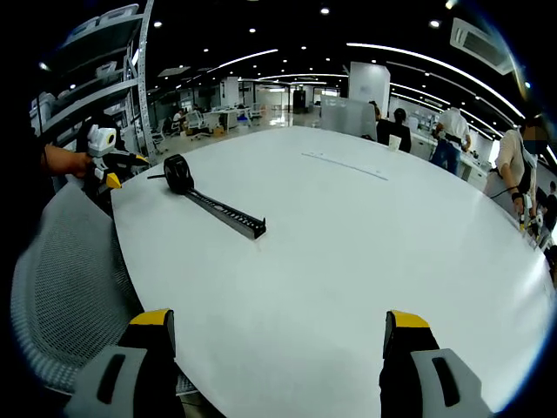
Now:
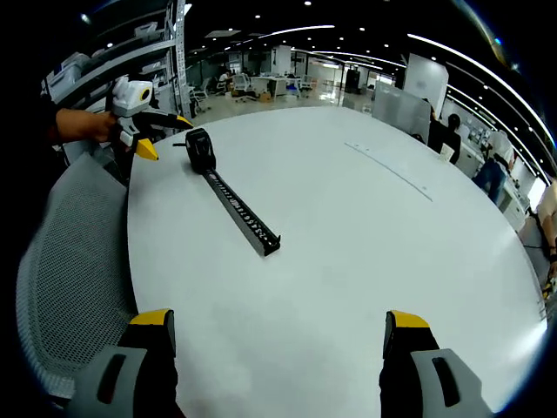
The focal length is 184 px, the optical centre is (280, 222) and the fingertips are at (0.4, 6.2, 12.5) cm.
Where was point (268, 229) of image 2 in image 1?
[253, 218]
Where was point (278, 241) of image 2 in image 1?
[263, 224]
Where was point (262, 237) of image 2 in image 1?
[249, 224]
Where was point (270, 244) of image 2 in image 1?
[257, 227]
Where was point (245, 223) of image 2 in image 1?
[233, 219]
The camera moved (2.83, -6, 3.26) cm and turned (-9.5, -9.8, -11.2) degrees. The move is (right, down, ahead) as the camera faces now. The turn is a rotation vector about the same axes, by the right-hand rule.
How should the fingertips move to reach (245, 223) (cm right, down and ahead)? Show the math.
Match in image 1: (233, 219)
Lens distortion: small
With the camera's turn undone = (233, 219) rotated by (9.5, 9.8, 11.2) degrees = (269, 183)
Disparity in y = 183 − 223 = -40 px
Pixels from centre = 183 − 222 = -39 px
Depth = (focal length × move down − pixels from centre × move ahead) ÷ disparity = (184 × (-6) − (-39) × 3.26) ÷ (-40) = (-1104 − (-127.14)) ÷ (-40) = -976.86 ÷ (-40) = 24.4 cm
Right of the camera = (x − centre x) × depth ÷ focal length = (245 − 280) × 24.4 ÷ 184 = -4.6 cm
Down from the camera = (y − centre y) × depth ÷ focal length = (223 − 222) × 24.4 ÷ 184 = 0.1 cm
From the fingertips = (right, down, depth) − fingertips = (-4.6, 0.1, 24.4) − (0.4, 6.2, 12.5) = (-5.0, -6.1, 11.9) cm
Would closing now pinch that exact spot? no
